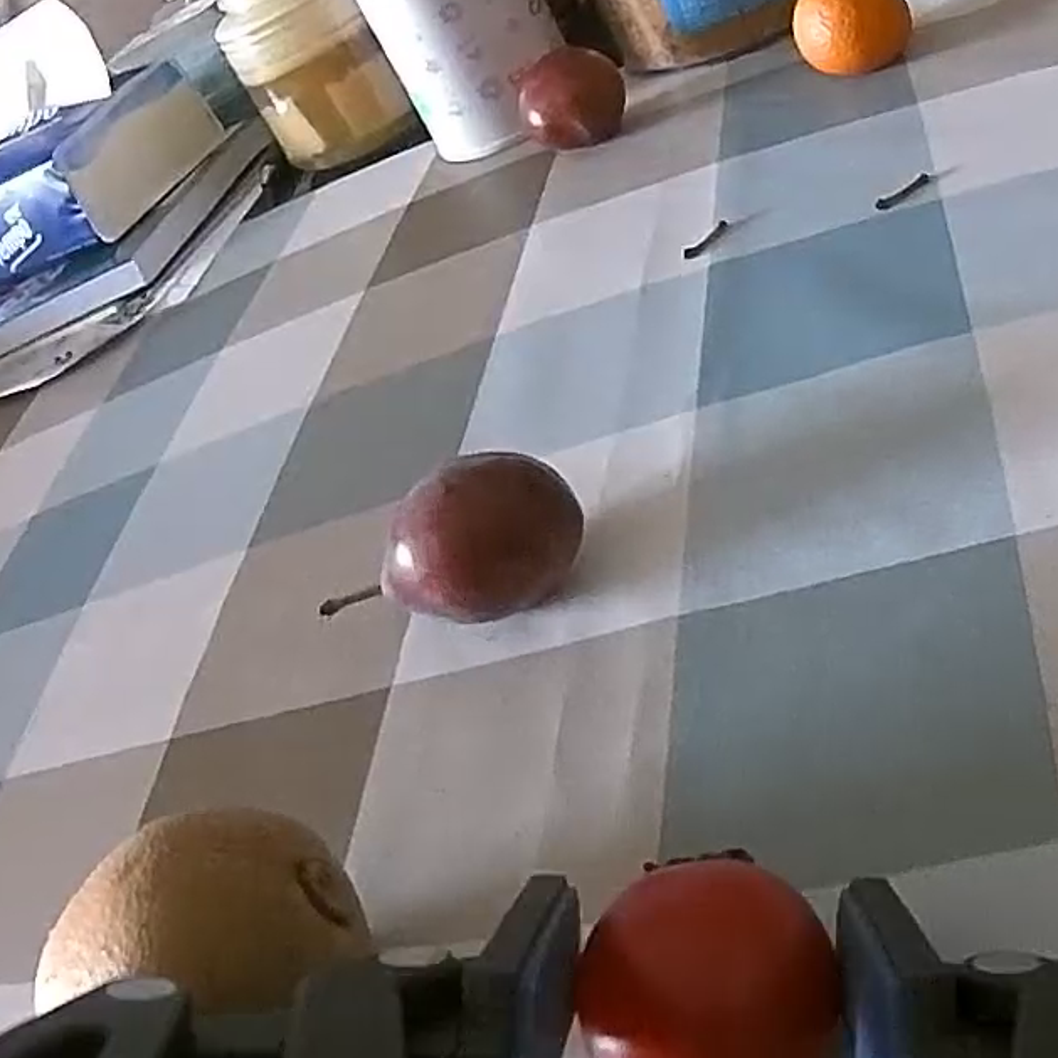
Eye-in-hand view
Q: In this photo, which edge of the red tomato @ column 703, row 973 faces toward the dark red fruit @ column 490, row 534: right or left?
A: Left
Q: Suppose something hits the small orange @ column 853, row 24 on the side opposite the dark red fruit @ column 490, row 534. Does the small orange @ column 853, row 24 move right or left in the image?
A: Left
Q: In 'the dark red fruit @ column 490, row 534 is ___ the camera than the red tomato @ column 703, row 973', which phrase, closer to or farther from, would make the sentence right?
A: Farther from
